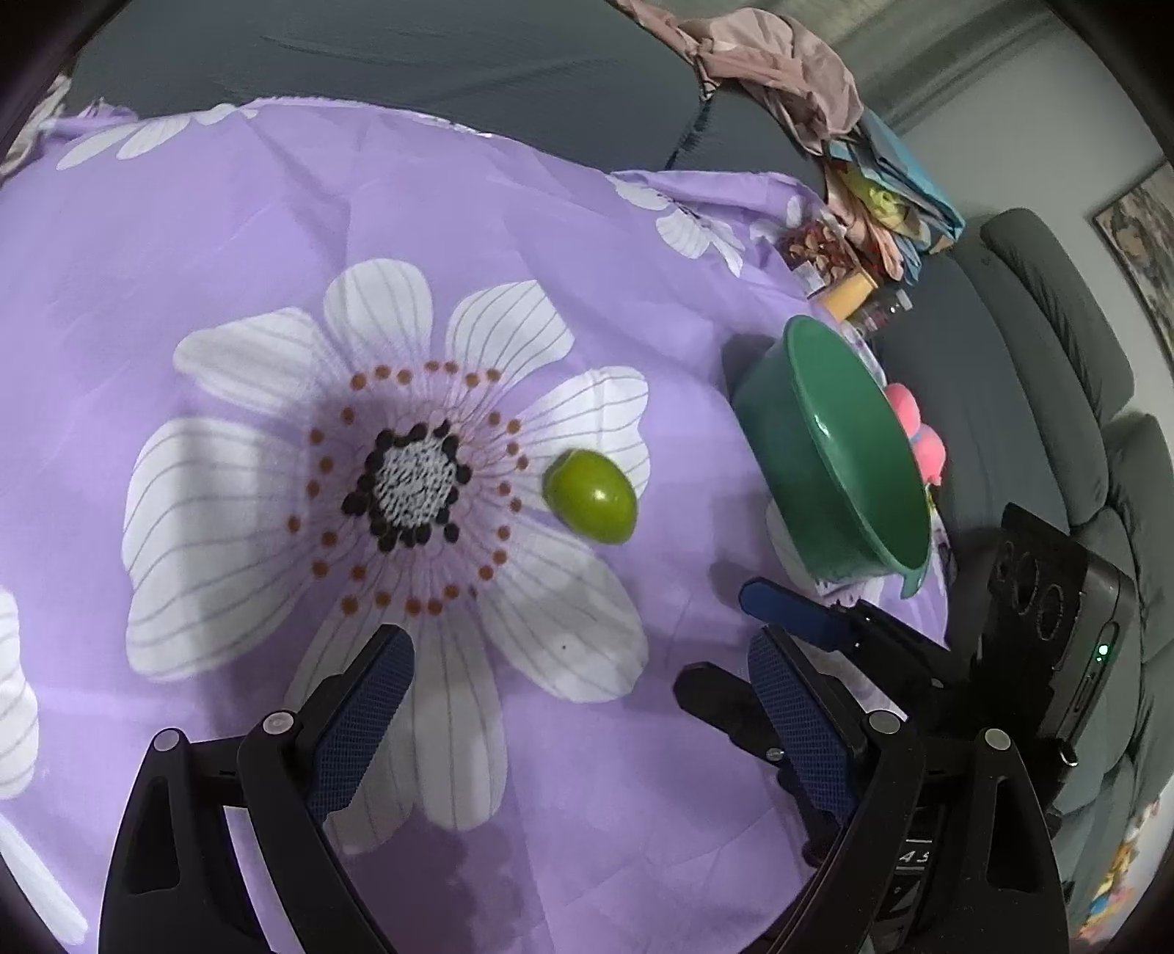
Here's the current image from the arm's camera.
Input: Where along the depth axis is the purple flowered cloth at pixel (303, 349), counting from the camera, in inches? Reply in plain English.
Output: The purple flowered cloth at pixel (303, 349) is at a depth of 5.3in.
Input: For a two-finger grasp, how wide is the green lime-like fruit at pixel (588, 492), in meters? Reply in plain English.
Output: A grasp on the green lime-like fruit at pixel (588, 492) requires a jaw opening of about 0.033m.
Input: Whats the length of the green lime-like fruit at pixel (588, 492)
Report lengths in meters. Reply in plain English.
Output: From one end to the other, the green lime-like fruit at pixel (588, 492) is roughly 0.046m.
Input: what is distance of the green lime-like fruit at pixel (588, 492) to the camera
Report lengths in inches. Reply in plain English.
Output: The distance from the camera to the green lime-like fruit at pixel (588, 492) is 7.4in.
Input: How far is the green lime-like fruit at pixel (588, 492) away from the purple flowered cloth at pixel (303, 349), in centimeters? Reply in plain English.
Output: Going straight from the green lime-like fruit at pixel (588, 492) to the purple flowered cloth at pixel (303, 349) covers 12.8cm.
